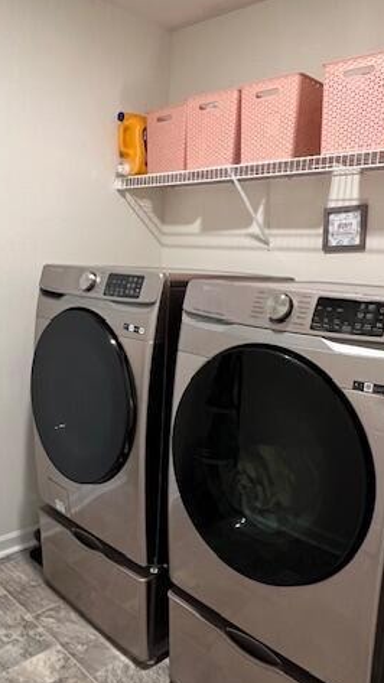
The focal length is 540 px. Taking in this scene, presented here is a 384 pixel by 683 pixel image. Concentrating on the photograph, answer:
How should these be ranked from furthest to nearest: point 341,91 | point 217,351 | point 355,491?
point 341,91, point 217,351, point 355,491

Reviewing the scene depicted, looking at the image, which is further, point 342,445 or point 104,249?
point 104,249

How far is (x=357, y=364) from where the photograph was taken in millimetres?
1088

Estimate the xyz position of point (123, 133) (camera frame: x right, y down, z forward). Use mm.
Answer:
(-306, -925, 2498)

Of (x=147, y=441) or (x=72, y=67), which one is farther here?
(x=72, y=67)

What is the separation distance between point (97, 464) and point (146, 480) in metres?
0.20

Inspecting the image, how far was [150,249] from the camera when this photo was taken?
2.78m

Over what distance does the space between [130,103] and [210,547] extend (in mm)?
2027

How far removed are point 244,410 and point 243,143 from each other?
3.82 feet

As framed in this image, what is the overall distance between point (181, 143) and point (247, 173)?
387mm

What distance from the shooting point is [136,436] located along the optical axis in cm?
157

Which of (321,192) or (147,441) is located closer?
(147,441)

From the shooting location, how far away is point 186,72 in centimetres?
264

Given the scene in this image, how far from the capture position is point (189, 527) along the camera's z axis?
145 cm

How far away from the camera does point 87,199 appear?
247 cm

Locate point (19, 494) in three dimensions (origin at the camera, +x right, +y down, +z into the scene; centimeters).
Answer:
(-77, 69, 240)

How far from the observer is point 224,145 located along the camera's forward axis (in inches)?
83.8

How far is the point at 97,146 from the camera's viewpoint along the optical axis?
8.12ft

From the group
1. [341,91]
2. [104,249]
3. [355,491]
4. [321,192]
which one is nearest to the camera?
[355,491]

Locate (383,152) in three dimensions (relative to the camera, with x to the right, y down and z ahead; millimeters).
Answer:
(586, -576, 1695)

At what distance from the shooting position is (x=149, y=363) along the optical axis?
1.54 meters

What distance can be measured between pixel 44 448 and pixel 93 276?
67cm

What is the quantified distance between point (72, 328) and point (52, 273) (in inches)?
10.2
